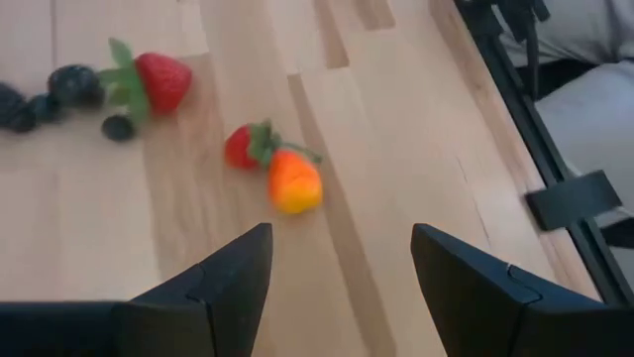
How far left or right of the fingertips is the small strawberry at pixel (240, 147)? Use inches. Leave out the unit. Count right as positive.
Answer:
-2
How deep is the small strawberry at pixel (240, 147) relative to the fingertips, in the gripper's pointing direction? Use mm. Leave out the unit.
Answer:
72
